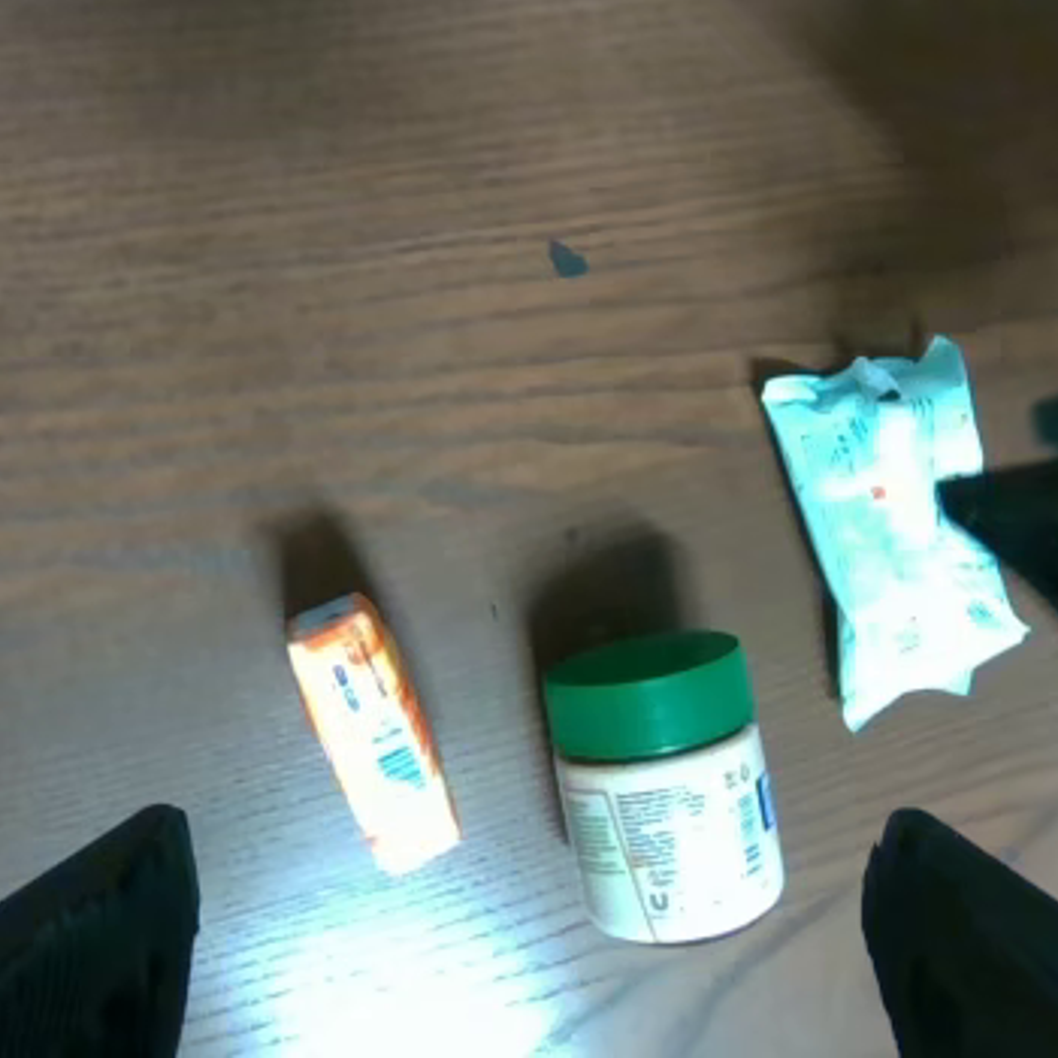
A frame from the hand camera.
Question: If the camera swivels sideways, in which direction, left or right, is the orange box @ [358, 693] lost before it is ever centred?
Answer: right

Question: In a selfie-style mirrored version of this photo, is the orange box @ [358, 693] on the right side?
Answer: yes

